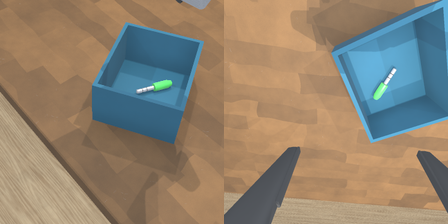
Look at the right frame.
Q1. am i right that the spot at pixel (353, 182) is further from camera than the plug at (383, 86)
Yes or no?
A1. Yes.

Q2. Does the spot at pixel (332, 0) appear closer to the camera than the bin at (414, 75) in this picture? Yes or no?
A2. Yes.

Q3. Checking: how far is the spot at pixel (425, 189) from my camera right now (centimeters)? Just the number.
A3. 40.9

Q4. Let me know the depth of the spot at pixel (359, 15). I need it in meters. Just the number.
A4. 0.208

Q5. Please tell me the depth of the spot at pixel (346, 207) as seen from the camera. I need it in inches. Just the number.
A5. 84.4

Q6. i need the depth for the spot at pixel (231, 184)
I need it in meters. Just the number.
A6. 0.433

